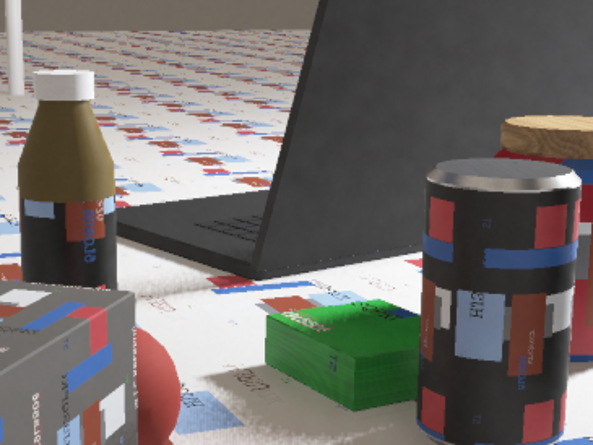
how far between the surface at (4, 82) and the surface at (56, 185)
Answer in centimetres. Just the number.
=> 189.2
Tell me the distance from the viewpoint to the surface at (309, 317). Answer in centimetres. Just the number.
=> 62.5
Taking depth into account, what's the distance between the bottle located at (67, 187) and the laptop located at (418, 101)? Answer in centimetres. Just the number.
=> 30.9
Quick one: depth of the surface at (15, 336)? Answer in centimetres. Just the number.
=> 37.5
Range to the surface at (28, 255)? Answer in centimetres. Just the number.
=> 59.9
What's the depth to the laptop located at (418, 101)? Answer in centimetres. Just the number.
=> 81.5
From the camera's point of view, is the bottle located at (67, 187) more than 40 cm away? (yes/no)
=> yes
